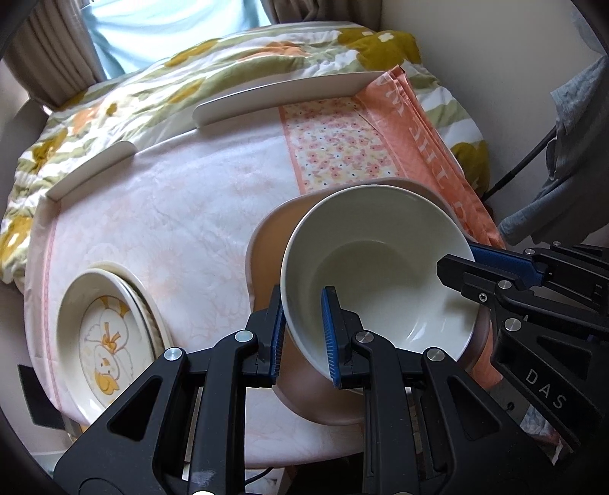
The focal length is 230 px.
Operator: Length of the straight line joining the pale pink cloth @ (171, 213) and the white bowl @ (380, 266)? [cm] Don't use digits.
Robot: twenty-three centimetres
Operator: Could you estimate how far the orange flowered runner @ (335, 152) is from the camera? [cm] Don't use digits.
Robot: twenty-six centimetres
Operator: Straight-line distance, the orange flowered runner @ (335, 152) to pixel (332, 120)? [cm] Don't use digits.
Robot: five centimetres
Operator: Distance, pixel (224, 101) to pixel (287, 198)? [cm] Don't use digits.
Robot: seventeen centimetres
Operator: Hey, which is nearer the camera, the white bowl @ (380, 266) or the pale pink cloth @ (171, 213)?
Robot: the white bowl
